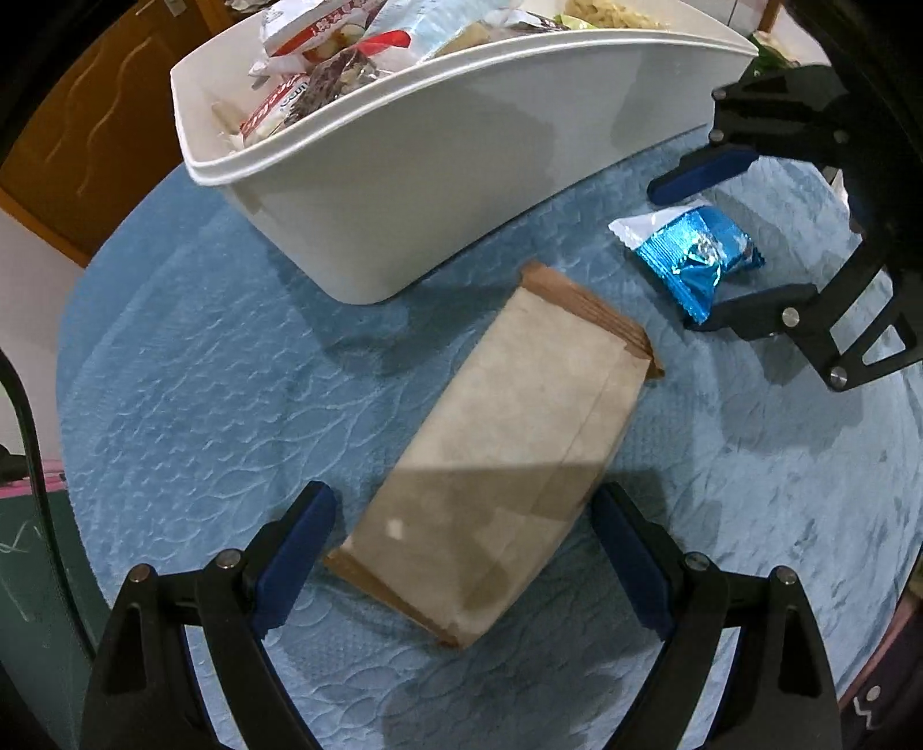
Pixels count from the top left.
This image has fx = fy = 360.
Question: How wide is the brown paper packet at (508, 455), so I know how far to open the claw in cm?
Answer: About 5.7 cm.

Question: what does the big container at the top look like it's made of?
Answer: Plastic

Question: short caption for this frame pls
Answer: Grippers over wrapped items on a table

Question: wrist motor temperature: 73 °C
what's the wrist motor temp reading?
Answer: The wrist motor temperature reads 73 °C.

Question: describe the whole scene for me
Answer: A gripper is open around a flat tan-brown packet lying on a blue textured surface. A second gripper at the right has its jaws around a small shiny blue wrapped item. Behind them is a white bin holding assorted packets.

